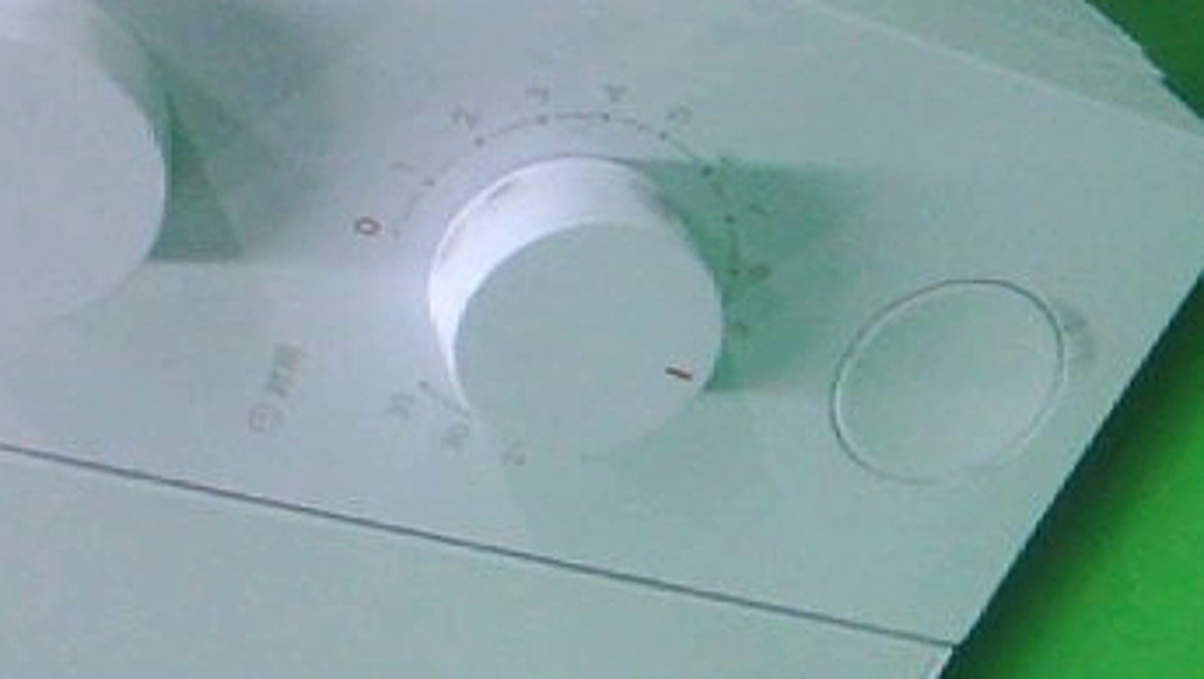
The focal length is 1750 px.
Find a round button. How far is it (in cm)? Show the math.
Location: (950, 376)
Edge pixels: (840, 435), (1059, 326)
Size in the image = sqrt((1059 - 840)^2 + (435 - 326)^2) = 245 px
Real size: about 3.5 cm
Depth = focal length * real size / size in the image = 1750 * 3.5 / 245 = 25.0 cm
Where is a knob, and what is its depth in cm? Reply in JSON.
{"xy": [1, 155], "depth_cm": 19.8}
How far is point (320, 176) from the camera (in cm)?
22.1
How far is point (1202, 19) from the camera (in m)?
0.291
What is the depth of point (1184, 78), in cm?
28.9
